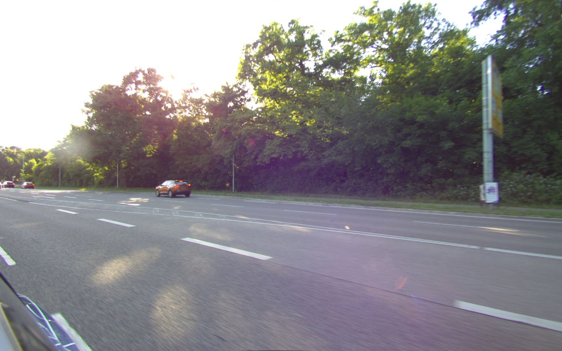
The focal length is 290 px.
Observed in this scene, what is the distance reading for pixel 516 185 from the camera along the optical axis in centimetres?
1516

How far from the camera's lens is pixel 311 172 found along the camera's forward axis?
84.1 feet

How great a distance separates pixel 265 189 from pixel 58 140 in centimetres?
7314

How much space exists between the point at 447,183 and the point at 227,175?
25.3 metres

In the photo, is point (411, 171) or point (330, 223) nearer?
point (330, 223)

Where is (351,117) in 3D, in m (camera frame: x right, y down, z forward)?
(5.44, -4.03, 21.05)

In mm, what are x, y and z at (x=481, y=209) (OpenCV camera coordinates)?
(8814, 1468, 12557)

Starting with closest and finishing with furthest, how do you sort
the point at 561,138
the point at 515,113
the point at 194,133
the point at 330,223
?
the point at 330,223, the point at 561,138, the point at 515,113, the point at 194,133

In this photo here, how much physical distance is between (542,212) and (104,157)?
135ft

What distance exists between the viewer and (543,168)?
15601 millimetres

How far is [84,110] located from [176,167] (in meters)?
32.8

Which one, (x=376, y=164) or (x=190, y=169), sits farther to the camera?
(x=190, y=169)

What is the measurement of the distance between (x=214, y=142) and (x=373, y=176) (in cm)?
1768

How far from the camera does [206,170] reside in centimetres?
3598

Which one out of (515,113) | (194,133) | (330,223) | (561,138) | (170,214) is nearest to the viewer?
(330,223)

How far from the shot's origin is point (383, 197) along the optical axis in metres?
20.1

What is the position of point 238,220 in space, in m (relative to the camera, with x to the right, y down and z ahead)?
(-1.47, 1.69, 11.13)

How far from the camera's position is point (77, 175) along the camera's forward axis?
219ft

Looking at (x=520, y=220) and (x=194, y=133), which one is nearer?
(x=520, y=220)

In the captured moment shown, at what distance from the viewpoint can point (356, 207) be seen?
50.4ft

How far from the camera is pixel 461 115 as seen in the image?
67.3 feet

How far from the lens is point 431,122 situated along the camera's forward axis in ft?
58.0

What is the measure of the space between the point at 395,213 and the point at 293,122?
48.6ft
